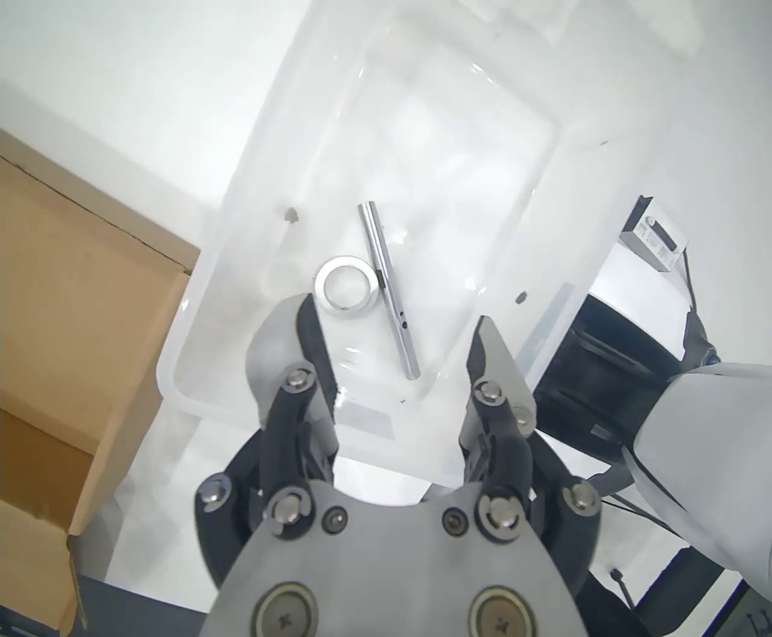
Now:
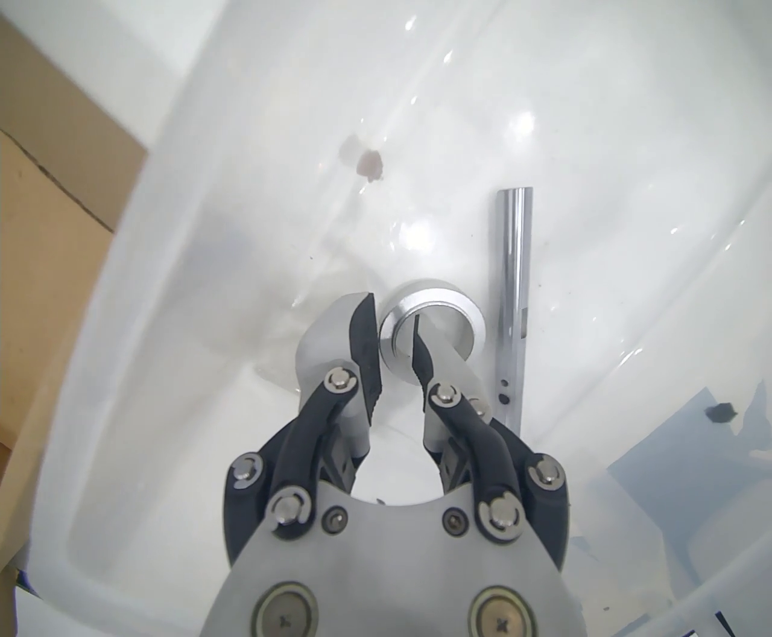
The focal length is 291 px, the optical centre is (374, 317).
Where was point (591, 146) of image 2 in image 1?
[412, 176]
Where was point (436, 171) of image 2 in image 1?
[328, 210]
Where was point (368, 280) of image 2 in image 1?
[306, 280]
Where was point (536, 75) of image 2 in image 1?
[369, 147]
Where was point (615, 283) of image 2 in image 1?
[456, 249]
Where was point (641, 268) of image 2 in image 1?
[470, 236]
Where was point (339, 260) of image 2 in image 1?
[287, 272]
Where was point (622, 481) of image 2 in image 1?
hidden
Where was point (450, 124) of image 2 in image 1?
[329, 184]
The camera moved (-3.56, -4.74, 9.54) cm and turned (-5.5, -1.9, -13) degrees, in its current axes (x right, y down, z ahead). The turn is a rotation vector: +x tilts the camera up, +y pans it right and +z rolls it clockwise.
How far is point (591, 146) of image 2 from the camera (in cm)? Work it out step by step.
In image 1: (412, 176)
Lens distortion: too large to triangulate
Estimated depth ≈ 12.9 cm
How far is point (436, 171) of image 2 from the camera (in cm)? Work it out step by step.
In image 1: (328, 210)
Lens distortion: small
Without the rotation = (328, 210) rotated by (5.5, 1.9, 13) degrees = (365, 171)
Parallax in x = 365 − 436 = -71 px
Pixels from centre = 365 − 374 = -9 px
Depth = (focal length × move right − pixels from centre × move ahead) ÷ parallax = (291 × (-3.56) − (-9) × 9.54) ÷ (-71) = (-1035.96 − (-85.86)) ÷ (-71) = -950.1 ÷ (-71) = 13.4 cm
